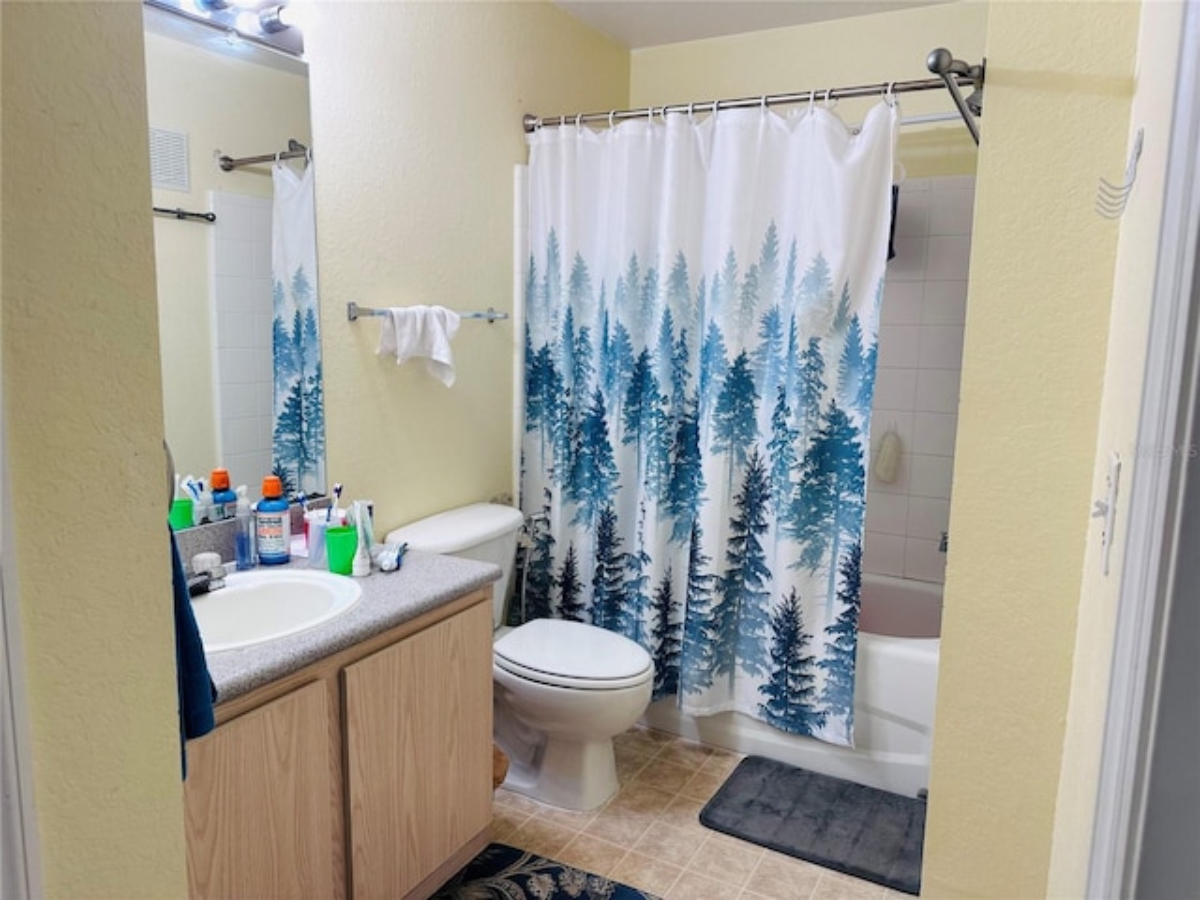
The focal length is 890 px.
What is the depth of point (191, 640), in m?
1.08
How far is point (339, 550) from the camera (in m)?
2.02
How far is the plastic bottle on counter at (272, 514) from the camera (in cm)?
206.8
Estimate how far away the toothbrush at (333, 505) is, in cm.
221.9
